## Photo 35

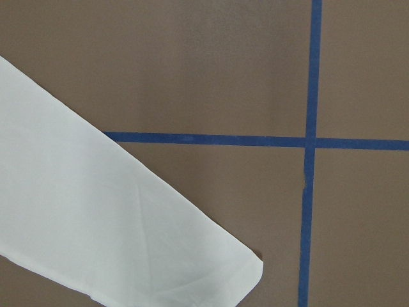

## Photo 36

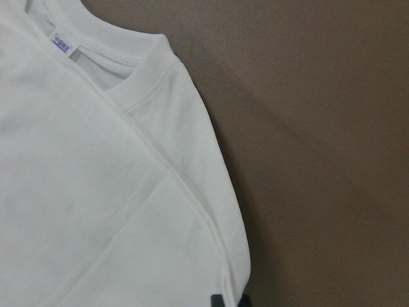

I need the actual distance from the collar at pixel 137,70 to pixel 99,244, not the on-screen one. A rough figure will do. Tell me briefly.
Roughly 14 centimeters.
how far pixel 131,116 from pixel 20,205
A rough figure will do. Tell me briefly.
About 12 centimeters.
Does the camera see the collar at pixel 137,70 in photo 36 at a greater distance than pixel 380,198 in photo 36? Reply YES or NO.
YES.
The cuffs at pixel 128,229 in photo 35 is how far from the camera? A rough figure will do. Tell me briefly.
About 30 centimeters.
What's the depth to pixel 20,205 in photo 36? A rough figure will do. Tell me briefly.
Maybe 25 centimeters.
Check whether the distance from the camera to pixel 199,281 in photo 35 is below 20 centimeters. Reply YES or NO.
NO.
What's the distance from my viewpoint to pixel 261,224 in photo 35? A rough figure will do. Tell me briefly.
I'd say 30 centimeters.
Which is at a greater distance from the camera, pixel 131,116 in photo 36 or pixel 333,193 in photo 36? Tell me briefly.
Farther: pixel 131,116 in photo 36
